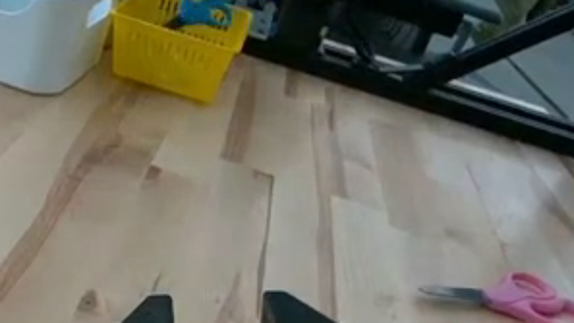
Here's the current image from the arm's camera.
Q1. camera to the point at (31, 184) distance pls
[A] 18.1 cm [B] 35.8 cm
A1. [B] 35.8 cm

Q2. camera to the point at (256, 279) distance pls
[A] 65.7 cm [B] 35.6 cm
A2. [B] 35.6 cm

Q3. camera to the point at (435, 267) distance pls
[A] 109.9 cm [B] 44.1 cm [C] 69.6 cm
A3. [B] 44.1 cm

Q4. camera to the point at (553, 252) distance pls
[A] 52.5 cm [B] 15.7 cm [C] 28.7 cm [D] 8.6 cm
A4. [A] 52.5 cm

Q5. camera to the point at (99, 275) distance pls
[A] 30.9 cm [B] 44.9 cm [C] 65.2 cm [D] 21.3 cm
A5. [A] 30.9 cm

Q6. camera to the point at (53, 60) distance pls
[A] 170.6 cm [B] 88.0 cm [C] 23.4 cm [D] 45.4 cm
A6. [D] 45.4 cm

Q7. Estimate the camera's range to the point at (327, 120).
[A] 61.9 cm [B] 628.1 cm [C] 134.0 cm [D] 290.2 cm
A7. [A] 61.9 cm

